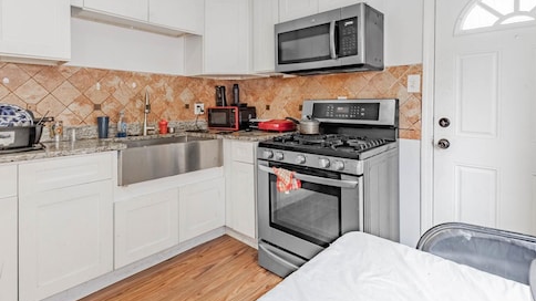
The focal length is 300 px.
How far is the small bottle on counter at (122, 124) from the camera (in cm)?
249.0
